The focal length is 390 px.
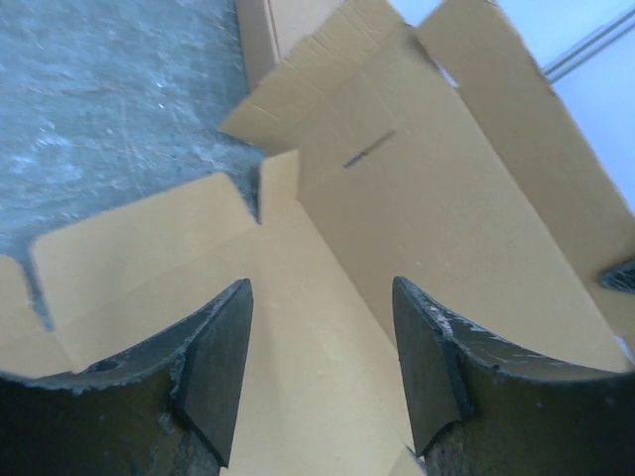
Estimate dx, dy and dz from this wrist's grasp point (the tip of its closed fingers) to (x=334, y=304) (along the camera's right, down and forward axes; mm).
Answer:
(13, 47, 229)

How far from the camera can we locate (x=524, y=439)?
2.20 inches

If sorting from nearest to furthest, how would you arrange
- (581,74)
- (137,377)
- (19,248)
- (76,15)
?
(137,377) → (19,248) → (76,15) → (581,74)

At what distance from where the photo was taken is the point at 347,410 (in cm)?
33.8

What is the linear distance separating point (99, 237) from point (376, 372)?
268mm

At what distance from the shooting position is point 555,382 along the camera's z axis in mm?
43

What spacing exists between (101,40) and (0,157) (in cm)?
15.0

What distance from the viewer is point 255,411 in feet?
0.956

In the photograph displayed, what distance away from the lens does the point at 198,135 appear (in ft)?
1.195

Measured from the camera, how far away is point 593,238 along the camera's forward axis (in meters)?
0.295

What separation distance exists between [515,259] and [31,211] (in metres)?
0.369

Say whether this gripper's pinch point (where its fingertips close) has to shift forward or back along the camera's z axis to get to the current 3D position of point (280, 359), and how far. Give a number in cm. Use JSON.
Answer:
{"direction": "forward", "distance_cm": 17.1}

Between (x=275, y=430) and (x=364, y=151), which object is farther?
(x=364, y=151)

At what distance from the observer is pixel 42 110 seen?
0.948ft

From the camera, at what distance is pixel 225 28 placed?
1.473ft

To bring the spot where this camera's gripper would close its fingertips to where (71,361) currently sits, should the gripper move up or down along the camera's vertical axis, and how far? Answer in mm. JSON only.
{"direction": "down", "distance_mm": 58}

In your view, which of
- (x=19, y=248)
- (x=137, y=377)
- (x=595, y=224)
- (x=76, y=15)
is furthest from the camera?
(x=76, y=15)

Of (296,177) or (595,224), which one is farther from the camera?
(296,177)

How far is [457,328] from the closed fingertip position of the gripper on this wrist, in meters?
0.065

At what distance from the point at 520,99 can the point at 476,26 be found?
0.061 m

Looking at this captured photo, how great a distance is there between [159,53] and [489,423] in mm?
423

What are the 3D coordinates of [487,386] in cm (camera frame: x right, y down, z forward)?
(2.6, 2.4, 6.1)

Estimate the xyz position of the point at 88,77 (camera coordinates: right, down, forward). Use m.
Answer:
(-0.198, -0.134, 0.322)

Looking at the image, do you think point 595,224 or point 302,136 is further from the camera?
point 302,136

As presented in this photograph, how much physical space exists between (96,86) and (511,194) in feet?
1.169

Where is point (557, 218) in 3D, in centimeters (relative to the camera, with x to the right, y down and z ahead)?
(18.4, -1.5, 30.3)

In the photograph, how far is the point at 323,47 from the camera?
11.93 inches
